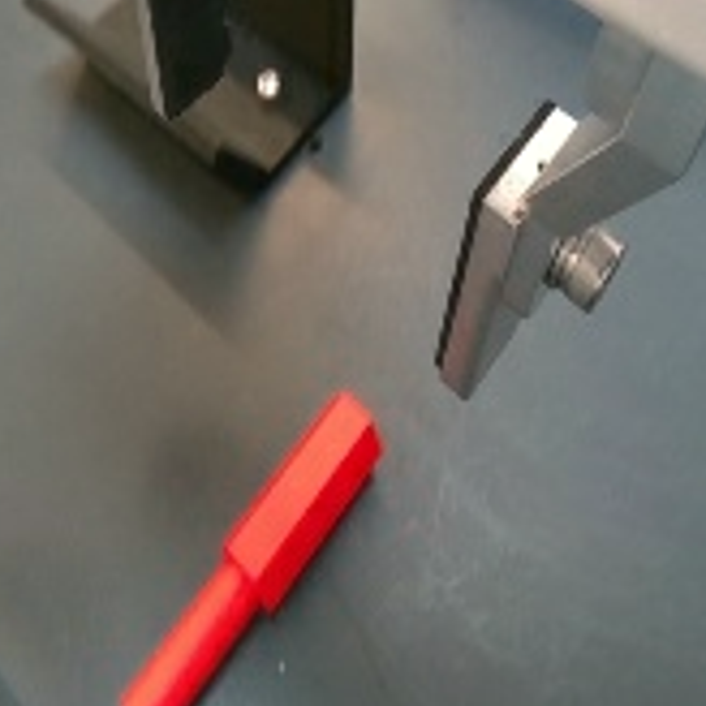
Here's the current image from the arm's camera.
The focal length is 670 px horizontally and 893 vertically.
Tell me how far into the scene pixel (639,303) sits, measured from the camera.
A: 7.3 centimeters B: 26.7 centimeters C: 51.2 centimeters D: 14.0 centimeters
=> B
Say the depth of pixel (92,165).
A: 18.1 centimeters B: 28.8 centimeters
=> B
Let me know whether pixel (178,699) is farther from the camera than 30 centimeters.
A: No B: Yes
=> A
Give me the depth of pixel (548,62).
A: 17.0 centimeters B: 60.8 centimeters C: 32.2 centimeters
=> C
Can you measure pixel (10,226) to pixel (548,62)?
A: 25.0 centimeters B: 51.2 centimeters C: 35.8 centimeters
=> A
